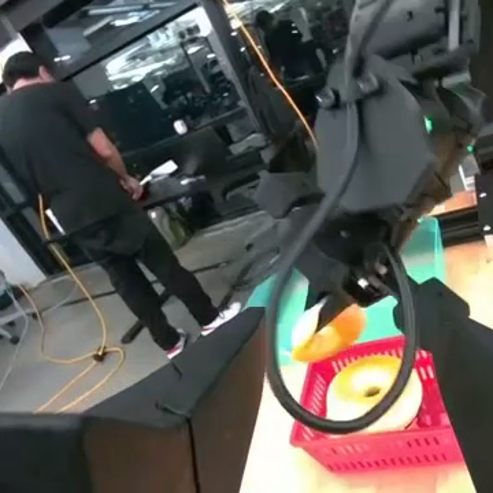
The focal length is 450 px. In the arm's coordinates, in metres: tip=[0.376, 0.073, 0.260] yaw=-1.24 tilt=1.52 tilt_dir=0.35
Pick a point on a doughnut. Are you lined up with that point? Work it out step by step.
Doughnut: pixel (359, 388)
Where the gripper would land if lowered straight down: below the picture
Gap right in the picture ≈ -0.044 m
Gap up in the picture ≈ 0.224 m
Picture right, in the arm's axes = (cos(yaw), sin(yaw)) = (cos(-1.24), sin(-1.24)) = (0.325, -0.946)
Picture up, in the arm's axes = (-sin(yaw), cos(yaw)) = (0.946, 0.325)
Move = gap right * picture right + gap up * picture up = -0.044 * (0.325, -0.946) + 0.224 * (0.946, 0.325) = (0.198, 0.114) m
Target = tip + move = (0.376, 0.073) + (0.198, 0.114) = (0.574, 0.187) m
Distance to move = sqrt(0.198^2 + 0.114^2) = 0.228 m
Lined up (within 0.02 m)? 0.228 >= 0.02, so no
